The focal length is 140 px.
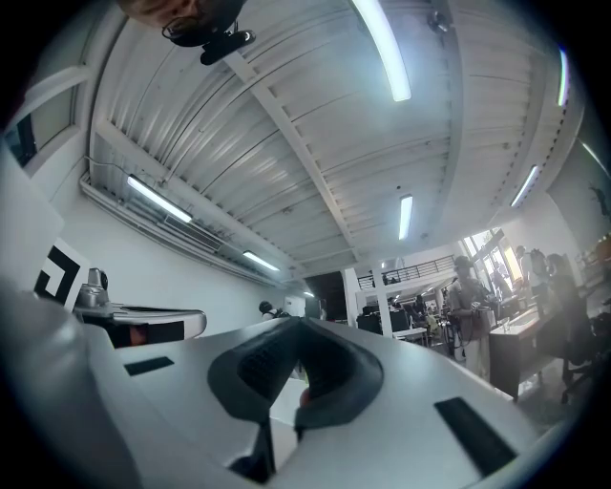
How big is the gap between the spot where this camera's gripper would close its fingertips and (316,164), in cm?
183.2

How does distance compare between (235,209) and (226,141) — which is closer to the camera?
(226,141)

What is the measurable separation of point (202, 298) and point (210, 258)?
3.224 feet

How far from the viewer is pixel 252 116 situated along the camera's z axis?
1086 mm

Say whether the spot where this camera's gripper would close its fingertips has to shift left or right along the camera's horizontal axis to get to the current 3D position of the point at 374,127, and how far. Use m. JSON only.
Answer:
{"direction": "right", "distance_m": 0.742}

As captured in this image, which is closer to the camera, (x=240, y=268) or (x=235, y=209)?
(x=235, y=209)

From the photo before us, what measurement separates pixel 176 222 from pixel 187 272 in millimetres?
1225

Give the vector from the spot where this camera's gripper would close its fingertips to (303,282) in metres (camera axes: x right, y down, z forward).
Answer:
(-0.061, 1.148, 4.705)

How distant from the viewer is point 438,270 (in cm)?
645.2

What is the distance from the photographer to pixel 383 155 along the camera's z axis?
1.440 m

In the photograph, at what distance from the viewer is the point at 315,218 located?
96.88 inches

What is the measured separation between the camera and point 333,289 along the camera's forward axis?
4.793m

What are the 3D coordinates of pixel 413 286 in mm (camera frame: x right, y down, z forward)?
(6130, 2208, 6869)

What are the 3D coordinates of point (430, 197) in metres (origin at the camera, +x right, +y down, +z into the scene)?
(2.123, -0.846, 1.928)

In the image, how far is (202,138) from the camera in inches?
46.61

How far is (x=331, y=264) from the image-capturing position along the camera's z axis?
405.4 cm

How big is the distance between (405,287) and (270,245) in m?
7.916

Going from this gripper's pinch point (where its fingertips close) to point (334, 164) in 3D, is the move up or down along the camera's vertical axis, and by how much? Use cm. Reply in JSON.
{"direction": "up", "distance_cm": 105.3}

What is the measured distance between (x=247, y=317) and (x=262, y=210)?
3129 mm

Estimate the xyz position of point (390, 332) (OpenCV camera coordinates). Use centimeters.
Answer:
(186.6, 187.0, 259.6)

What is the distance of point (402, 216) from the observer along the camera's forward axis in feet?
6.443

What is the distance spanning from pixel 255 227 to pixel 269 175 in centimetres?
118.8

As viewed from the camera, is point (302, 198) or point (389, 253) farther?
point (389, 253)

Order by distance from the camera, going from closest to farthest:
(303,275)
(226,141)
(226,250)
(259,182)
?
1. (226,141)
2. (259,182)
3. (226,250)
4. (303,275)

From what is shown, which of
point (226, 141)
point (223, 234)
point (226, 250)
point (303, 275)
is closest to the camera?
point (226, 141)

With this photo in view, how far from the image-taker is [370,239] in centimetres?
305.4

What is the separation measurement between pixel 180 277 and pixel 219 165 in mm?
2517
